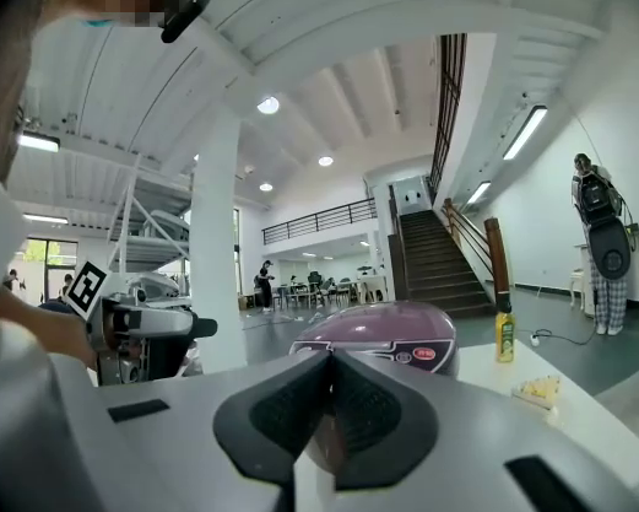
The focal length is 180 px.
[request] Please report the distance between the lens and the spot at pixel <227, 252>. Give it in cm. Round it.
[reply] ~126cm.
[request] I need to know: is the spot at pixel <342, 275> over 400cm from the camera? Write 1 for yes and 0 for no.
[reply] 1
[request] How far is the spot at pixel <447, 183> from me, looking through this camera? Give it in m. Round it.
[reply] ~3.33m.
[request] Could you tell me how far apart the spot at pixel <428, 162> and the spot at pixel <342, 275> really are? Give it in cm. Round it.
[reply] ~584cm.
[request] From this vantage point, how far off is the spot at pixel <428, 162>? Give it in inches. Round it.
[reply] ~239in.
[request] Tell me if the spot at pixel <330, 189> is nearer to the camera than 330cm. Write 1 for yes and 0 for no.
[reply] 0
